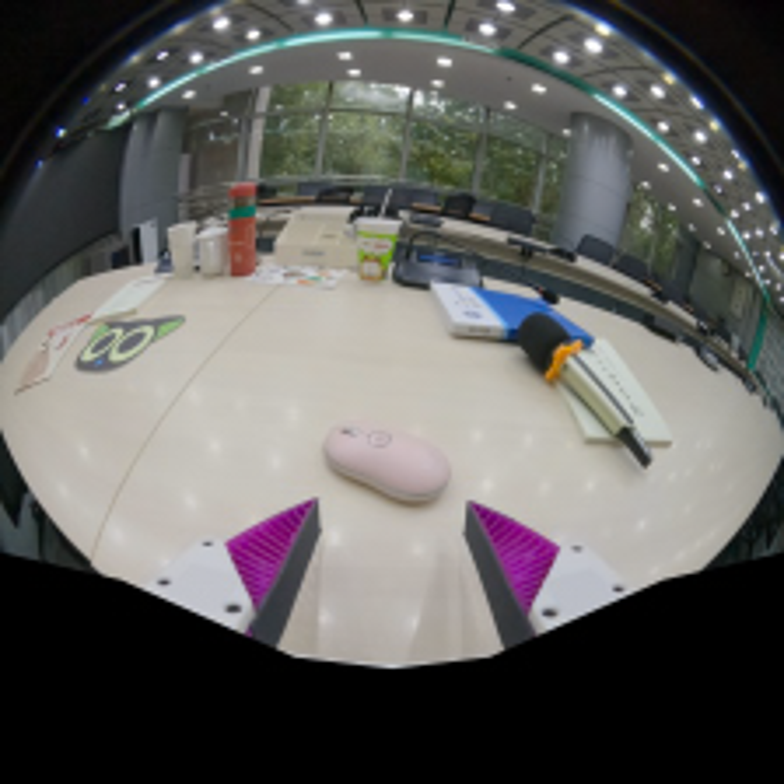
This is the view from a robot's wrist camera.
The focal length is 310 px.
Which one is deeper in the image, the light table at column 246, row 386 or the pale pink-white mouse? Answer: light table
Work out how far the blue-white book is from the camera's viewpoint. [cm] No need to be exact. Number only. Answer: 50
The pale pink-white mouse width? [cm] No need to be exact. Number only. Answer: 5
